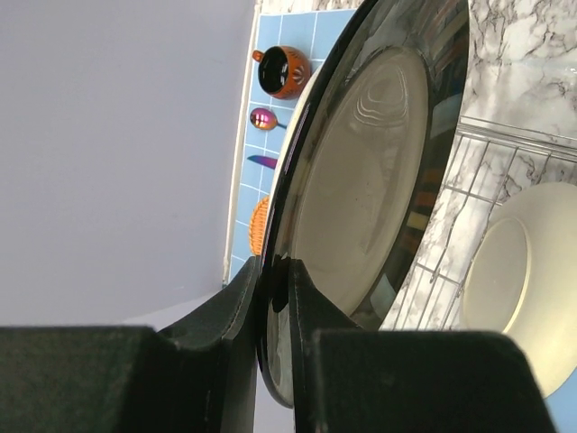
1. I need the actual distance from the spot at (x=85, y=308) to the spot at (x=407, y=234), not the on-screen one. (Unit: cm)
~61.3 centimetres
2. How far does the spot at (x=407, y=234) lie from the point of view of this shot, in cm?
~26.1 centimetres
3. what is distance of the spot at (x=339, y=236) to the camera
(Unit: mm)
~191 millimetres
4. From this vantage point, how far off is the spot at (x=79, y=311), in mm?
~631 millimetres
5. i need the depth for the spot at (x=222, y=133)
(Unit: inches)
~28.5 inches
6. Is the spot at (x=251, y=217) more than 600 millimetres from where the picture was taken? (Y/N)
Y
